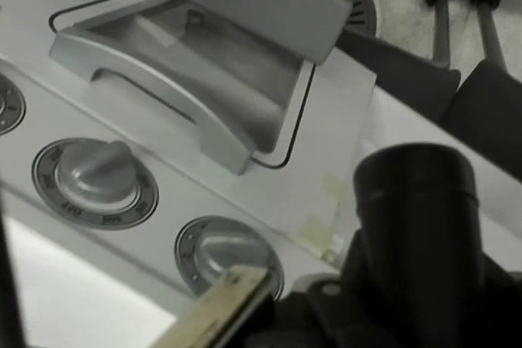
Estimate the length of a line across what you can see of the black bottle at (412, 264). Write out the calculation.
Physical size ≈ 2.8 cm
Edge pixels: (368, 270), (483, 257)
Apparent size = √((483 - 368)² + (270 - 257)²) = 116 px
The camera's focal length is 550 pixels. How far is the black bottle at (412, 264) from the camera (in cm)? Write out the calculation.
Depth = focal length × physical size / apparent size = 550 × 2.8 / 116 = 13.3 cm
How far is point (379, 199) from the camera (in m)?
0.137
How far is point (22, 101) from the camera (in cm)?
26.7
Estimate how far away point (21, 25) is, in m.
0.307
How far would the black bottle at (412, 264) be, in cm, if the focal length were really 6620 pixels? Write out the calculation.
Depth = focal length × physical size / apparent size = 6620 × 2.8 / 116 = 159.8 cm
